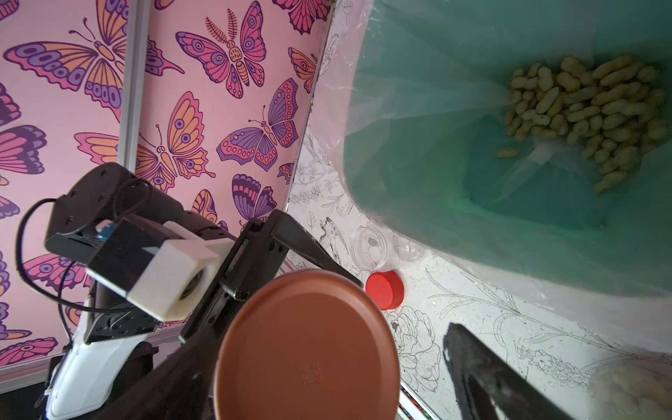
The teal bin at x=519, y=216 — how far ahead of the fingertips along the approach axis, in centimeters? 21.6 centimeters
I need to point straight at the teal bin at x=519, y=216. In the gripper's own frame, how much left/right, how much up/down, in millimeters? Right 250 millimeters, down 64 millimeters
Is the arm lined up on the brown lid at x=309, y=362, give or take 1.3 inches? Yes
